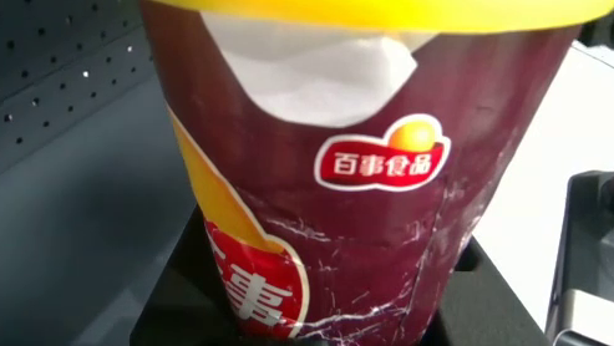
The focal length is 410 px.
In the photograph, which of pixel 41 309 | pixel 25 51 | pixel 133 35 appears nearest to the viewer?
pixel 41 309

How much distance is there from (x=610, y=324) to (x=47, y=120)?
545mm

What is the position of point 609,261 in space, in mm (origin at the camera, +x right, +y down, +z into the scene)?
(327, 96, 461)

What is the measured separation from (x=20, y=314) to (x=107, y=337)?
0.182 feet

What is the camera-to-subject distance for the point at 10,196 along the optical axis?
0.945ft

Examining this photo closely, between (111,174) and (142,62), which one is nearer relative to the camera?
(111,174)

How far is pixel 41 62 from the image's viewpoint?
0.298 meters

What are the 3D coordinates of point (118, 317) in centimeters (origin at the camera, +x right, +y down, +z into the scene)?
(-11.5, 8.8, 24.2)

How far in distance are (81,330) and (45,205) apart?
105 mm

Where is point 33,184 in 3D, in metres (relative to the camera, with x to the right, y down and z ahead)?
(-0.209, 0.009, 0.298)

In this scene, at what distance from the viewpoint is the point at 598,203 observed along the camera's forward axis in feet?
1.683

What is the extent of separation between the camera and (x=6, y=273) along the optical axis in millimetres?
249

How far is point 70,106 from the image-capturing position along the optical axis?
0.338 m

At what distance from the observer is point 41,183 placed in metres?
0.300

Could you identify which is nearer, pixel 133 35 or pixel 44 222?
pixel 44 222

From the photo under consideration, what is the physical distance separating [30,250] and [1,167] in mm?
85

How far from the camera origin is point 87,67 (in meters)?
0.336

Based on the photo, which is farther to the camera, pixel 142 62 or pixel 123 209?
pixel 142 62

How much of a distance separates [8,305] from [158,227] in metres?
0.100

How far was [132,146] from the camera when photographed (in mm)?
340

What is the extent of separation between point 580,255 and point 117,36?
524 millimetres

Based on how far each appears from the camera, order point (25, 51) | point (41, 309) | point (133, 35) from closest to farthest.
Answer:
point (41, 309) < point (25, 51) < point (133, 35)

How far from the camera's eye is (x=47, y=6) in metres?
0.284
